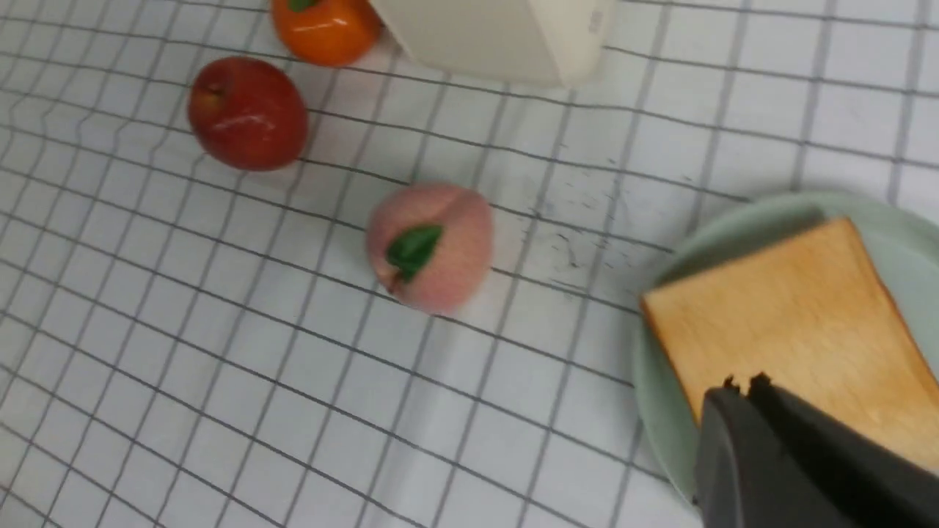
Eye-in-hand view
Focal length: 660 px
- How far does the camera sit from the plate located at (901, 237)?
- Approximately 34.5 cm.
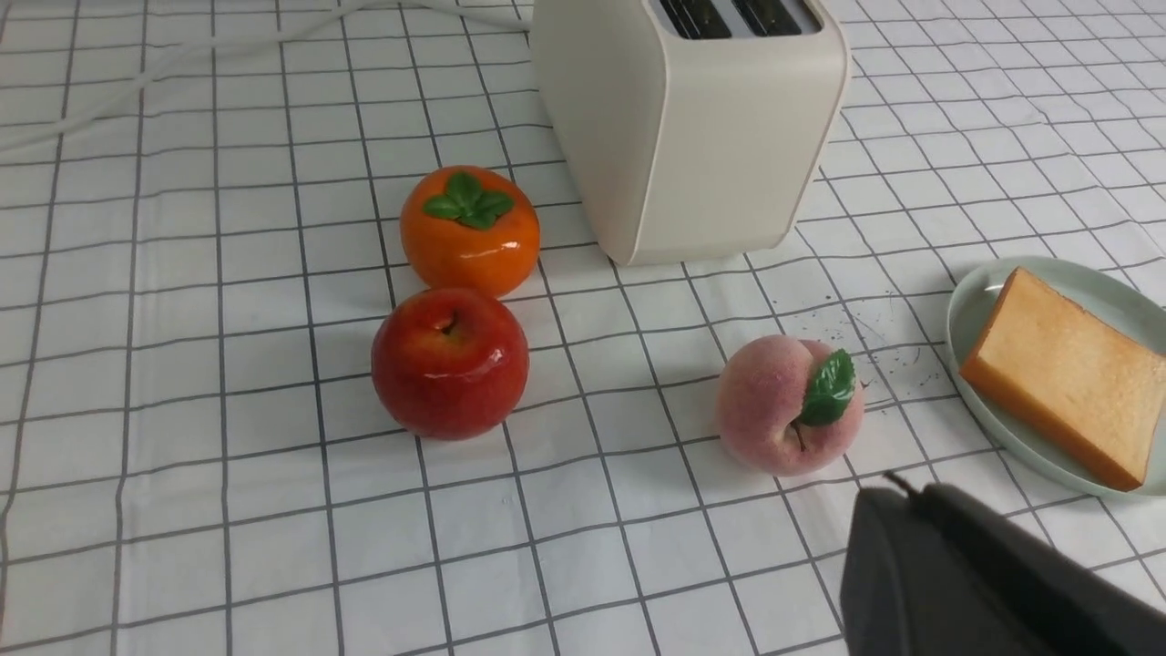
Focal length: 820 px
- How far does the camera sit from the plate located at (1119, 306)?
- Approximately 58.1 cm.
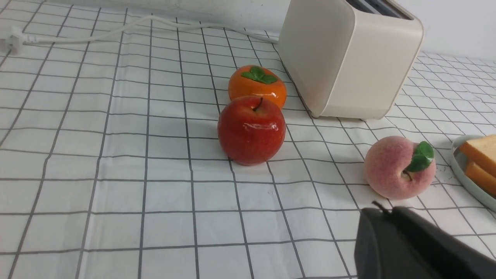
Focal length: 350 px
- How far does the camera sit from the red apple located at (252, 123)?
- Approximately 36.9 cm.
